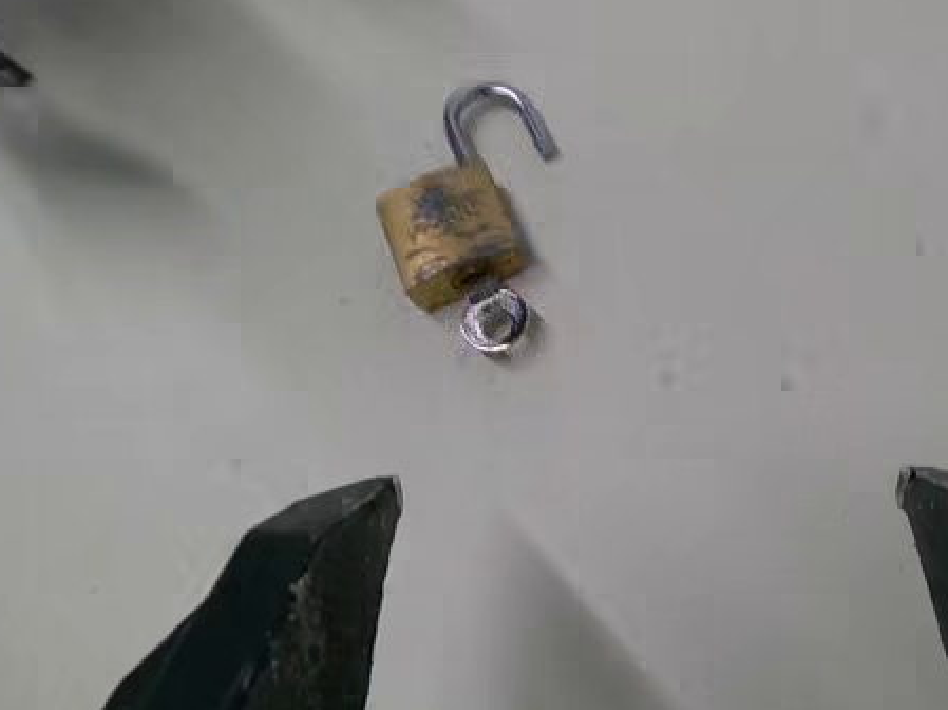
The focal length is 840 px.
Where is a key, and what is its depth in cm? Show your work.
Pixel: (495, 318)
Edges: (475, 350), (516, 291)
Size in pixels = √((516 - 475)² + (350 - 291)²) = 72 px
Physical size ≈ 1.4 cm
Distance from the camera = focal length · physical size / size in pixels = 840 · 1.4 / 72 = 16.3 cm
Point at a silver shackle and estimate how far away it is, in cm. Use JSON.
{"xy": [490, 91], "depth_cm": 17.9}
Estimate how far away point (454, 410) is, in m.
0.155
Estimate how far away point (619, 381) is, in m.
0.152
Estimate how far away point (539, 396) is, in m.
0.153
